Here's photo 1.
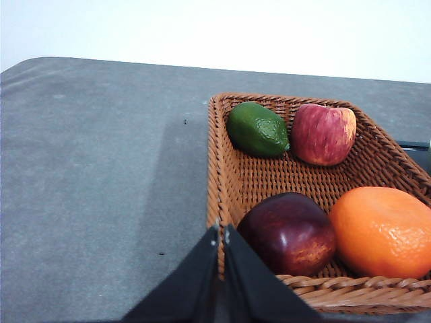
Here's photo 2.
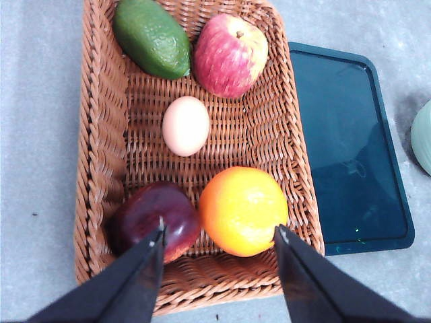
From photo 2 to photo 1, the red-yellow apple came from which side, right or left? left
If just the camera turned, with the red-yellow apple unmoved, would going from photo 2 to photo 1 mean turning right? no
